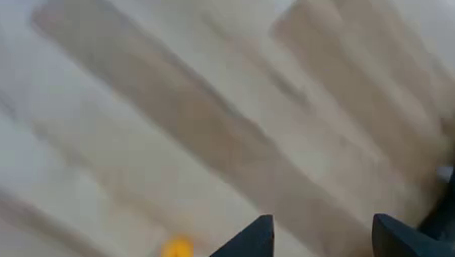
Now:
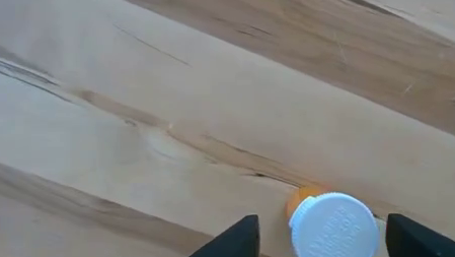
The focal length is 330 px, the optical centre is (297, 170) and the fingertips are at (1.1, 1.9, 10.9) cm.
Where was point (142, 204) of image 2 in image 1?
[71, 220]
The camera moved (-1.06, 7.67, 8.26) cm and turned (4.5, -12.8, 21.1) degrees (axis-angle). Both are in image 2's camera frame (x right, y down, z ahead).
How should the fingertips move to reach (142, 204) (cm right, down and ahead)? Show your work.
In image 1: (71, 220)
Lens distortion: small
With the camera's turn undone = (71, 220) rotated by (-4.5, 12.8, -21.1) degrees = (195, 299)
Disparity in y = 299 - 204 = 95 px
Pixels from centre = 299 - 170 = 129 px
Depth = (focal length * move down - pixels from centre * move ahead) / disparity = (330 * 7.67 - 129 * 8.26) / 95 = (2531.1 - 1065.54) / 95 = 1465.56 / 95 = 15.4 cm
Right of the camera = (x - centre x) * depth / focal length = (142 - 297) * 15.4 / 330 = -7.2 cm
Down from the camera = (y - centre y) * depth / focal length = (204 - 170) * 15.4 / 330 = 1.6 cm
Offset = (right, down, depth) - fingertips = (-7.2, 1.6, 15.4) - (1.1, 1.9, 10.9) = (-8.3, -0.3, 4.5) cm
Would closing now pinch that exact spot? no
